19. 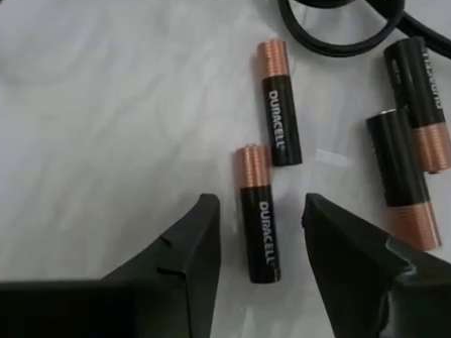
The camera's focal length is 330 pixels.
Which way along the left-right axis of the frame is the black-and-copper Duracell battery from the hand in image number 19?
Right

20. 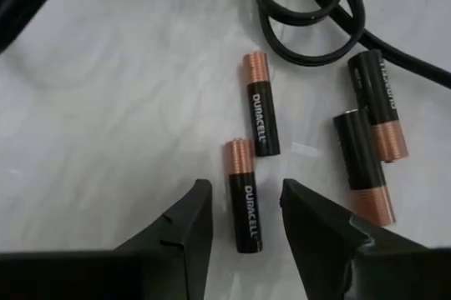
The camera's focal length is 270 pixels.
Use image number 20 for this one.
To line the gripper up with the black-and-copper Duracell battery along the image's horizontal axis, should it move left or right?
Right

